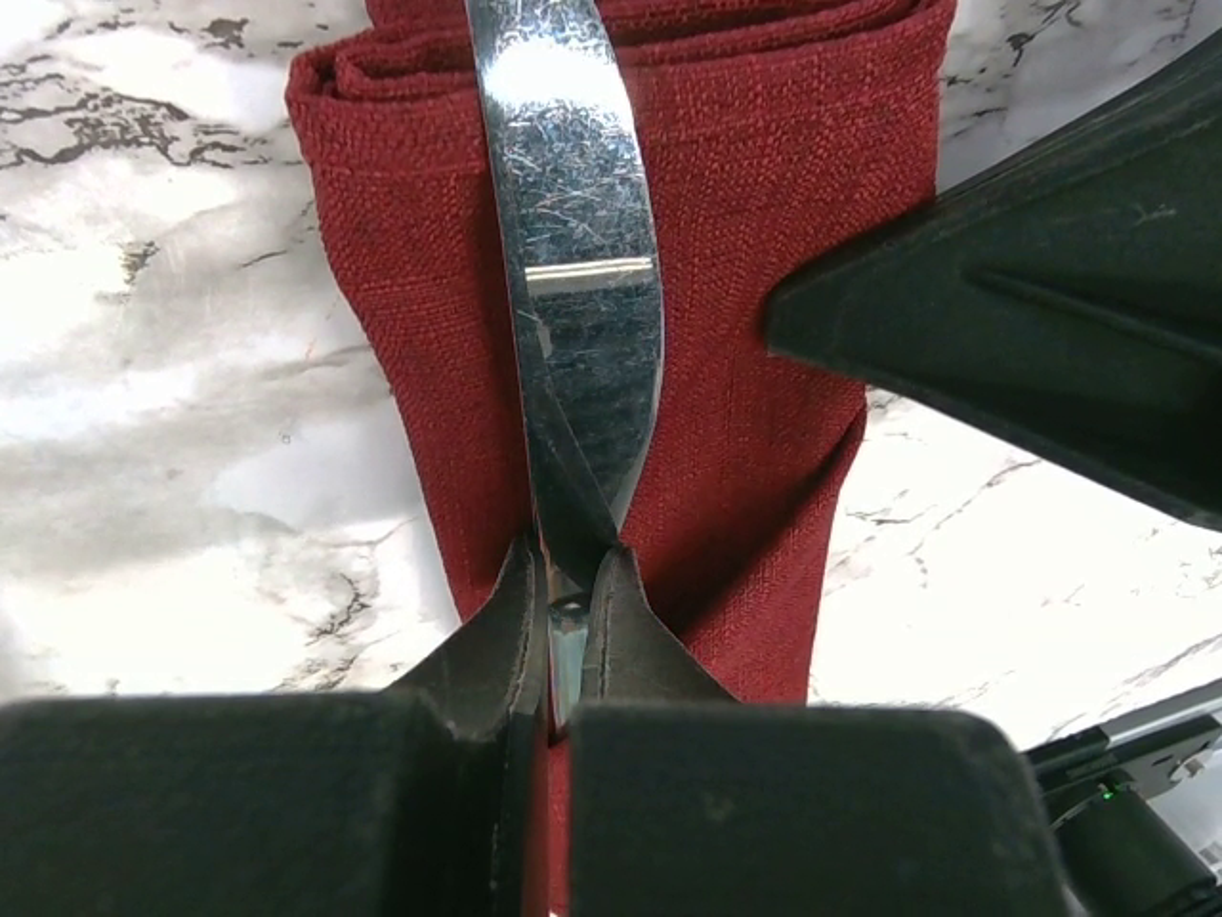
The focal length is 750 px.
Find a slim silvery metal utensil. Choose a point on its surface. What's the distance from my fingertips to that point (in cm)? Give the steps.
Where the fingertips would meet: pixel (583, 562), depth ≈ 14.9 cm
Slim silvery metal utensil: pixel (579, 239), depth ≈ 10.9 cm
Ahead = object depth − fingertip depth = 10.9 − 14.9 = -4.0 cm
Right of the fingertips ≈ 0.1 cm
Down from the fingertips ≈ -5.2 cm
Distance = √(ahead² + right² + down²) = √((-4.0)² + 0.1² + (-5.2)²) = 6.6 cm
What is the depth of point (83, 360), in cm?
11.6
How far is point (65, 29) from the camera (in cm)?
9.3
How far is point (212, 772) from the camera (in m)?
0.031
